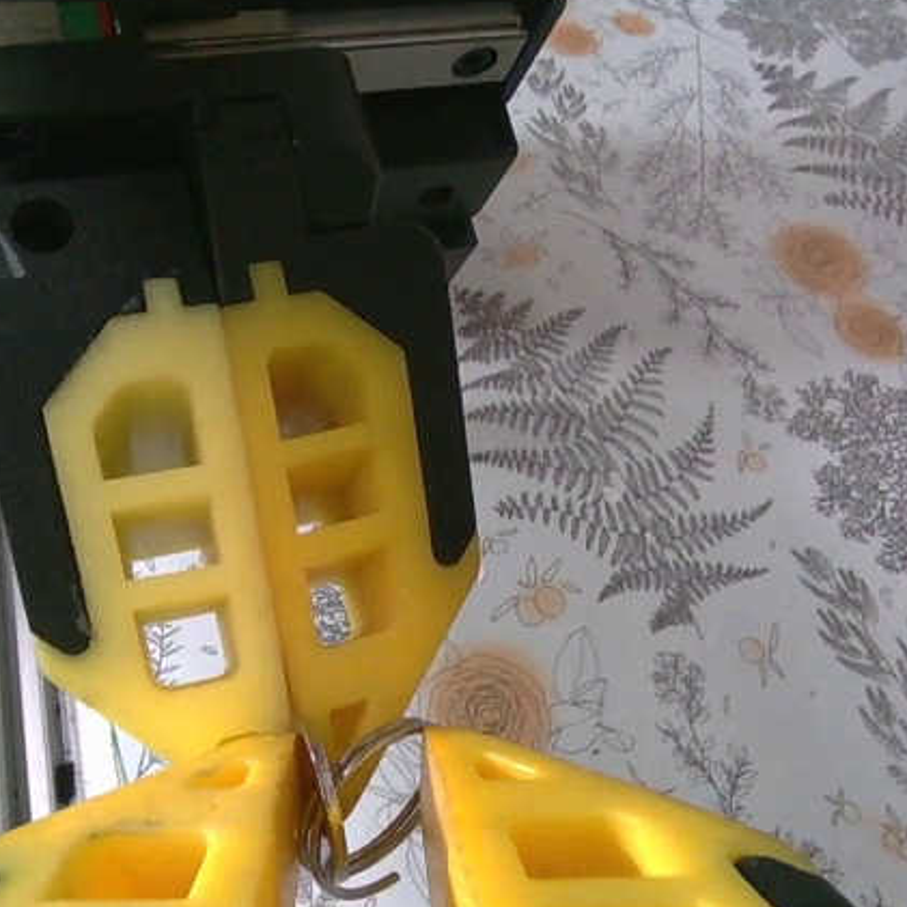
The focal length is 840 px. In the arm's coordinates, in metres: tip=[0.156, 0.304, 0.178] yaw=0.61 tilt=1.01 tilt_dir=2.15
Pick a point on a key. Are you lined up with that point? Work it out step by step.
Key: at (326, 791)
Going straight down, the gripper lands at: (360, 775)
Offset right in the image ≈ -0.004 m
Offset up in the image ≈ -0.002 m
Image right, in the arm's axes = (cos(yaw), sin(yaw)) = (cos(0.61), sin(0.61)) = (0.820, 0.573)
Image up, in the arm's axes = (-sin(yaw), cos(yaw)) = (-0.573, 0.820)
Move = offset right · image right + offset up · image up = -0.004 · (0.820, 0.573) + (-0.002) · (-0.573, 0.820) = (-0.002, -0.004) m
Target = tip + move = (0.156, 0.304) + (-0.002, -0.004) = (0.154, 0.300) m
Distance to move = √((-0.002)² + (-0.004)²) = 0.004 m
Lined up (within 0.02 m)? 0.004 < 0.02, so yes
